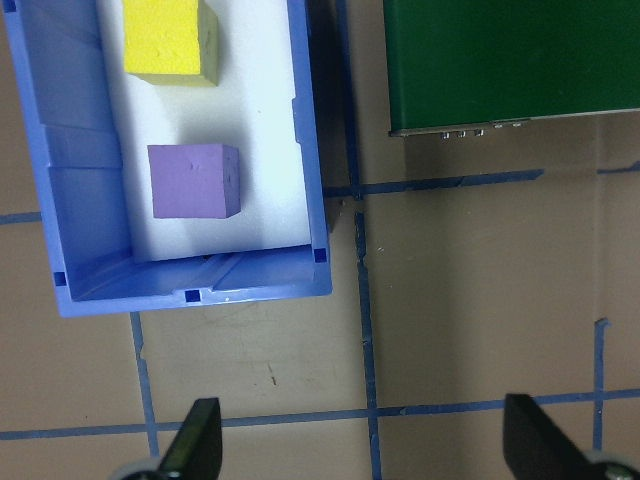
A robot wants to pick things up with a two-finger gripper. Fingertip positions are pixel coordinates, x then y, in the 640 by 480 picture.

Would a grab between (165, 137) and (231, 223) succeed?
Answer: Yes

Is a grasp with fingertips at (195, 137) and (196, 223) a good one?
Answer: Yes

